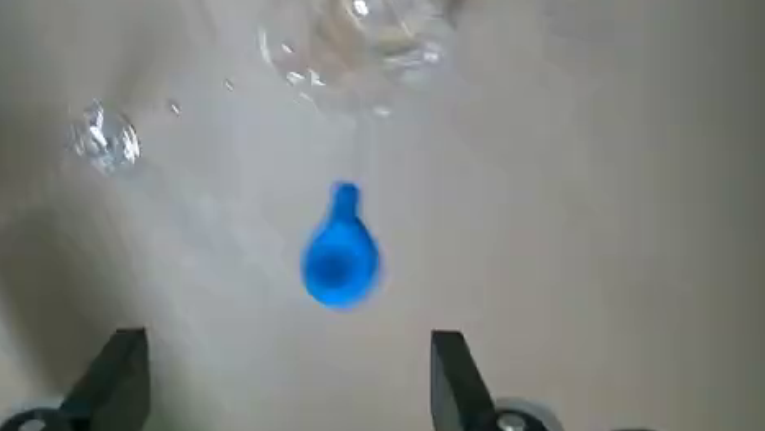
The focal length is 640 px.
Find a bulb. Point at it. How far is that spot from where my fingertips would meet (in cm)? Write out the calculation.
Where the fingertips would meet: at (293, 349), depth ~ 15.6 cm
Bulb: at (341, 256), depth ~ 24.4 cm
Ahead = object depth - fingertip depth = 24.4 - 15.6 = 8.8 cm
Right of the fingertips ~ 1.4 cm
Down from the fingertips ~ -0.5 cm
Total distance = sqrt(ahead**2 + right**2 + down**2) = sqrt(8.8**2 + 1.4**2 + (-0.5)**2) = 8.9 cm
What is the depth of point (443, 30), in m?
0.414
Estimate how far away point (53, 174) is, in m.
0.551
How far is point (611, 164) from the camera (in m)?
0.418
